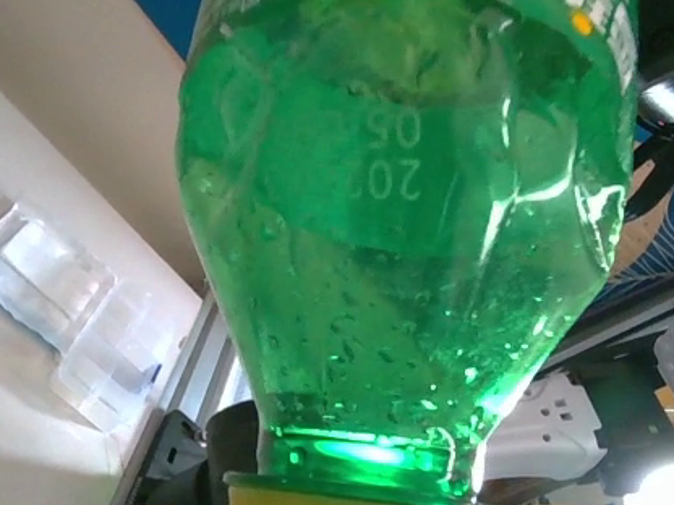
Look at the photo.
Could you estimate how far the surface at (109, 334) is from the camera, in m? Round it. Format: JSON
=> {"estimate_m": 0.50}
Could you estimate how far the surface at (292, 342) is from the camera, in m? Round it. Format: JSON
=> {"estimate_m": 0.08}
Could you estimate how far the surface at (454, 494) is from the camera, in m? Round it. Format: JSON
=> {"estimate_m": 0.08}
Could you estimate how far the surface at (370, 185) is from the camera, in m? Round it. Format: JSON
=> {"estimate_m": 0.08}
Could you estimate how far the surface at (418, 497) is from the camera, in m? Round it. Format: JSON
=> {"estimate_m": 0.08}
